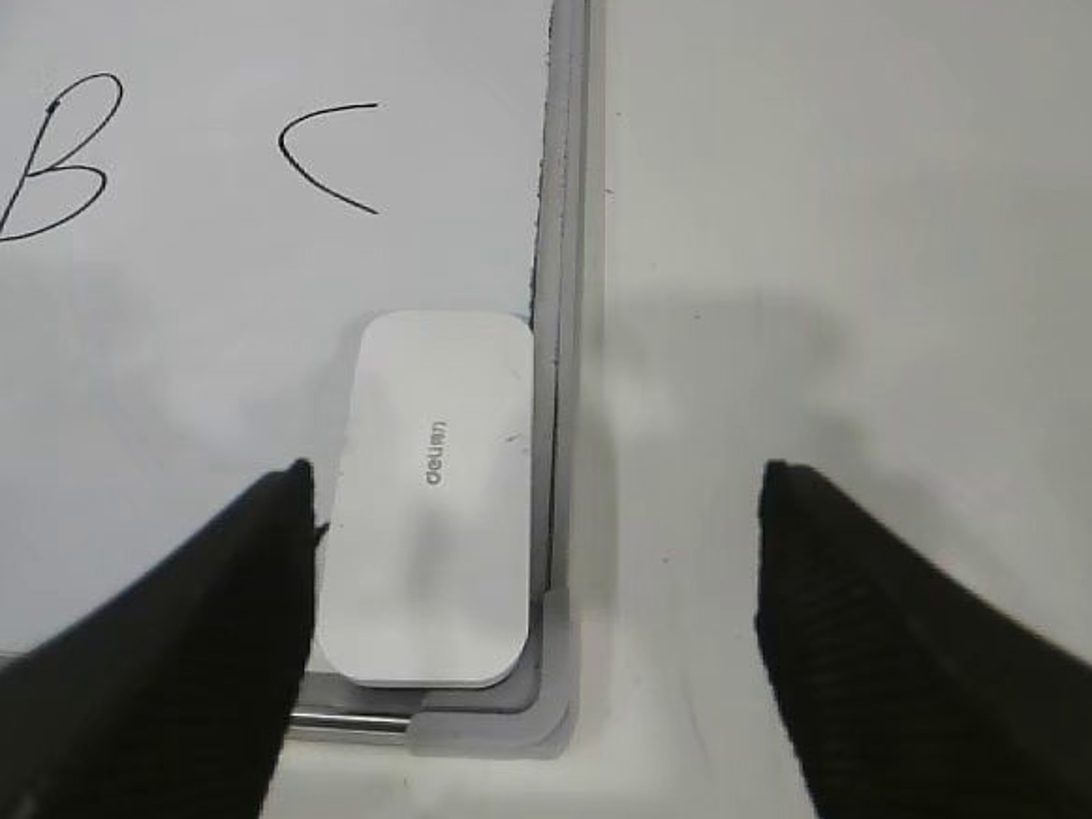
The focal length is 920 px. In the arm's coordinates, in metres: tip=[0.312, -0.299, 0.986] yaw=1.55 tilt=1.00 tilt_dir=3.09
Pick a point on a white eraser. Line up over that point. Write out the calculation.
White eraser: pixel (433, 491)
Where the gripper would land: (496, 741)
Gap right in the picture ≈ -0.020 m
Gap up in the picture ≈ 0.064 m
Picture right, in the arm's axes = (cos(yaw), sin(yaw)) = (cos(1.55), sin(1.55)) = (0.021, 1.000)
Picture up, in the arm's axes = (-sin(yaw), cos(yaw)) = (-1.000, 0.021)
Move = gap right × picture right + gap up × picture up = -0.020 × (0.021, 1.000) + 0.064 × (-1.000, 0.021) = (-0.064, -0.019) m
New position = tip + move = (0.312, -0.299) + (-0.064, -0.019) = (0.248, -0.318) m
Length of the move = √((-0.064)² + (-0.019)²) = 0.067 m
Lined up already (within 0.02 m)? 0.067 ≥ 0.02, so no
